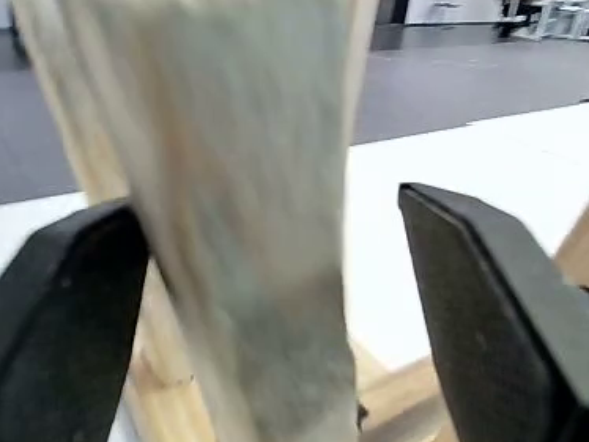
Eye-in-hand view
[request] Is distance camera to the spot at (x=241, y=439) smaller than 0.04 m? Answer in JSON.
[reply] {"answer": false}
[request] Distance of the spot at (x=306, y=283) from the lens? Answer in m. No need to be exact. Answer in JSON.
[reply] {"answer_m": 0.08}
[request] Depth comparison between the spot at (x=263, y=422) and the spot at (x=169, y=230): which is farther? Answer in JSON.
[reply] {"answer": "spot at (x=263, y=422)"}
[request] Check if the spot at (x=276, y=398) is closer to camera than the spot at (x=249, y=33). Answer in JSON.
[reply] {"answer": false}
[request] Say the depth of the spot at (x=199, y=90). Answer in m. No need to be exact. Answer in JSON.
[reply] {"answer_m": 0.06}
